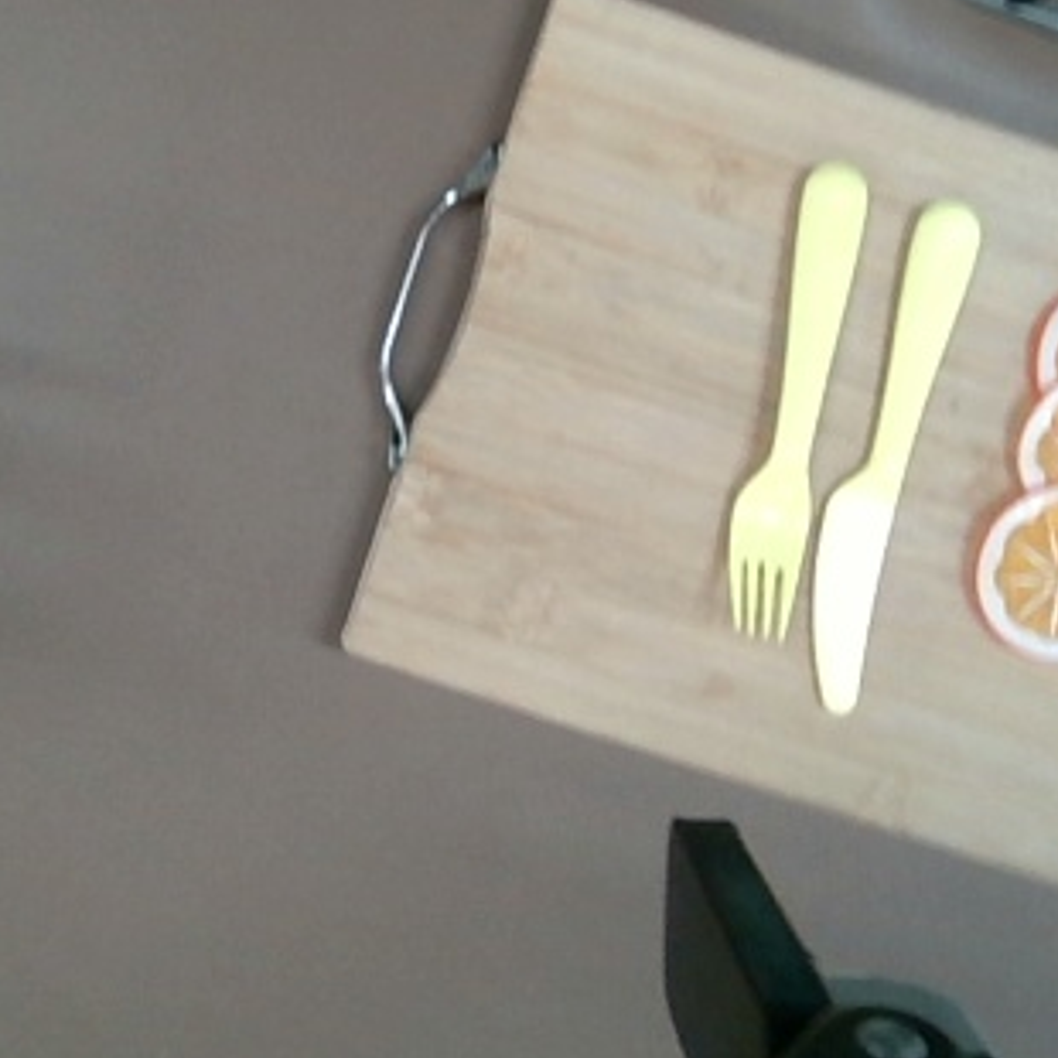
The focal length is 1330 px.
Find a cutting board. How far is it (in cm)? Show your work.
Pixel: (540, 568)
Endpoints: (807, 801), (1026, 140)
Apparent size = sqrt((1026 - 807)^2 + (801 - 140)^2) = 696 px
Actual size ≈ 23.6 cm
Depth = focal length * actual size / apparent size = 1330 * 23.6 / 696 = 45.1 cm
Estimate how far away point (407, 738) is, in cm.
43.9
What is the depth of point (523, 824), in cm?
43.8
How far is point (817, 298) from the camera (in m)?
0.437
